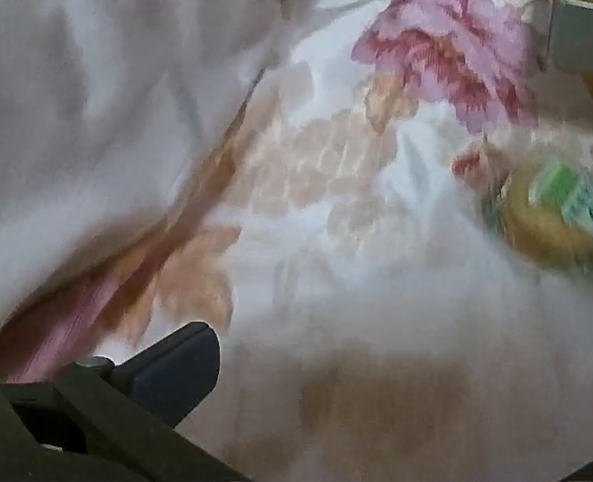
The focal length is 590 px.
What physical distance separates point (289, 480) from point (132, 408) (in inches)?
3.69

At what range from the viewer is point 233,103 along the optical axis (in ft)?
0.842

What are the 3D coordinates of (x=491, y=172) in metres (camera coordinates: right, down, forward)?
(0.090, -0.032, 0.262)

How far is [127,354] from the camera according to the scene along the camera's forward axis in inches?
8.21

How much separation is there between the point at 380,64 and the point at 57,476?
11.05 inches

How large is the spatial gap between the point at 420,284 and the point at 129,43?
5.41 inches

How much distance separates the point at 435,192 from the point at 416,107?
52 mm

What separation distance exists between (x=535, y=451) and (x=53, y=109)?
7.14 inches

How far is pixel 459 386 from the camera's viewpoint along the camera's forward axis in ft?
0.601

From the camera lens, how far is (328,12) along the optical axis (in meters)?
0.351

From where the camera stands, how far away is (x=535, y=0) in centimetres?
27.8

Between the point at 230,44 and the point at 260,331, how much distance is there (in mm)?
131

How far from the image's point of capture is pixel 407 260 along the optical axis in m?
0.231

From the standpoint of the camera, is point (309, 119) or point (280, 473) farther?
point (309, 119)

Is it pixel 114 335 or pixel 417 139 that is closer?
pixel 114 335

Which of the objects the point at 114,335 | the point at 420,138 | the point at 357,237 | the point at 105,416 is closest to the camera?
the point at 105,416

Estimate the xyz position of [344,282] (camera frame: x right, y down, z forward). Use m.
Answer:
(0.018, 0.016, 0.228)

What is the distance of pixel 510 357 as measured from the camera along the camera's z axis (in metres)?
0.189

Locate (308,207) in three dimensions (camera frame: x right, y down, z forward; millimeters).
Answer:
(5, -15, 261)

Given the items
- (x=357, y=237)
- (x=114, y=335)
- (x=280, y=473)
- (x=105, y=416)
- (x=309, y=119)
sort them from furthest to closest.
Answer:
(x=309, y=119) → (x=357, y=237) → (x=114, y=335) → (x=280, y=473) → (x=105, y=416)

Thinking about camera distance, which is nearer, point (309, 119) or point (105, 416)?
point (105, 416)

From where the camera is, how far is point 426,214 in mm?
248

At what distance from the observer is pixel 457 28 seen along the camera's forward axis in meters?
0.288
